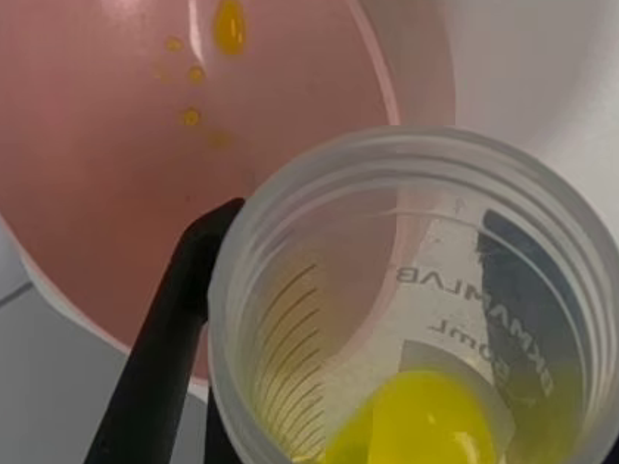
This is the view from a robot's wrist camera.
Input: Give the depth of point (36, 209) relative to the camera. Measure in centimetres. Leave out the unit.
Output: 28.8
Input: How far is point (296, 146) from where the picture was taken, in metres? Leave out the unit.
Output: 0.297
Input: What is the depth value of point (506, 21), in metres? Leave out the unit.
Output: 0.256
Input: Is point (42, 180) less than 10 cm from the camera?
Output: No.
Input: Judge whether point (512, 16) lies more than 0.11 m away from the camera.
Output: Yes.
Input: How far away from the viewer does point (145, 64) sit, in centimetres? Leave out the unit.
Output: 30.0
